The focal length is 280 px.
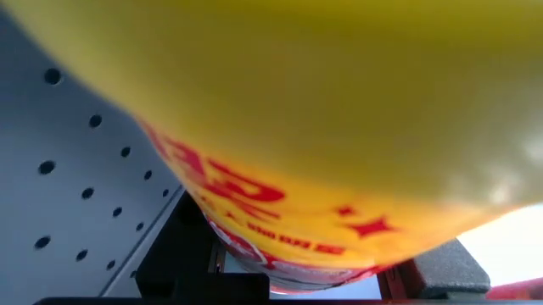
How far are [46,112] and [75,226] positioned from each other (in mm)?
54

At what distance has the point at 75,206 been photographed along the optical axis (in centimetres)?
11.7

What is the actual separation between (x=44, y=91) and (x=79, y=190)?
4.4 centimetres

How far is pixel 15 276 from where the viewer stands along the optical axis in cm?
10.6

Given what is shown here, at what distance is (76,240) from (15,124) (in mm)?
61

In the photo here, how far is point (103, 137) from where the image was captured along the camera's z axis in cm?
11.8

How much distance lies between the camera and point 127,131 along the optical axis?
0.422 feet

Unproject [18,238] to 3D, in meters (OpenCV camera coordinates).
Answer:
(-0.092, 0.030, 0.101)

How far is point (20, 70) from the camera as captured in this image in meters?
0.083

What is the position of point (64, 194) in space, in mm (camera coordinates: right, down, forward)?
(-82, 15, 111)

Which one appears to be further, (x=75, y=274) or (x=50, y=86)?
(x=75, y=274)

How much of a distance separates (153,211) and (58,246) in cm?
5.3

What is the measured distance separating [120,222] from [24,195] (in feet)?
0.173

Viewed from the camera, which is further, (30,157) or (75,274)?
(75,274)

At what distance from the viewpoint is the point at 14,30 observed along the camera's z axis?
79 mm

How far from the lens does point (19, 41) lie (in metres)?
0.080

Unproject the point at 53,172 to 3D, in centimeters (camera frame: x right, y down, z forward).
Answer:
(-8.1, 0.6, 10.3)

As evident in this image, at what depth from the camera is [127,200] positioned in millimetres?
144

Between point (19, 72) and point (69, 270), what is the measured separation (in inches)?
3.59

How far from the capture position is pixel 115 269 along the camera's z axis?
0.512ft
